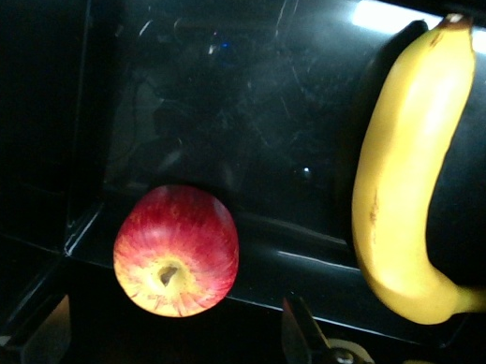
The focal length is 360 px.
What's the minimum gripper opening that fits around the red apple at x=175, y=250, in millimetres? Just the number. 68
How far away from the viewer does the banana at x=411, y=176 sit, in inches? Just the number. 7.3
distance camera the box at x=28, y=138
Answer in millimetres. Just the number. 182
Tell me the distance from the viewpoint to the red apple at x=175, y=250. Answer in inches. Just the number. 7.4
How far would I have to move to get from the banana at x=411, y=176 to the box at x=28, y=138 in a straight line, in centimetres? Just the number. 19.6
